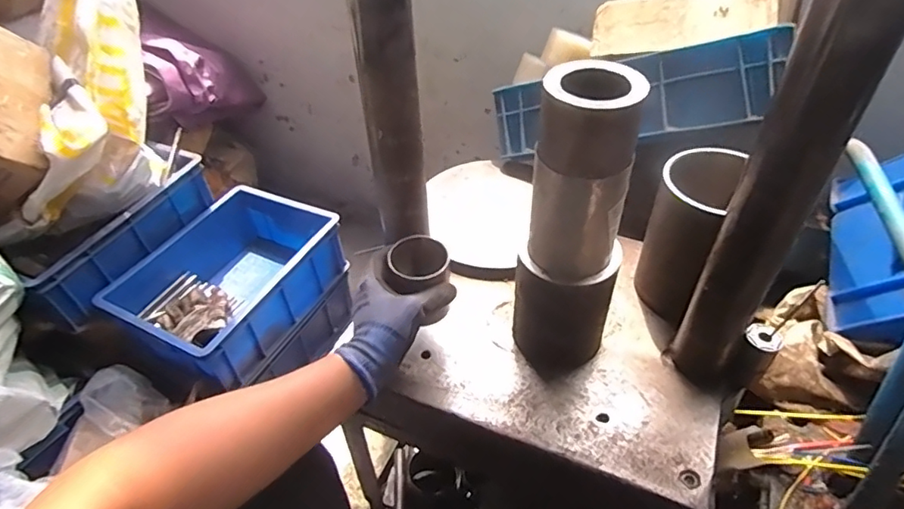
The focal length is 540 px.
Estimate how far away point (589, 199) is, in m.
0.52
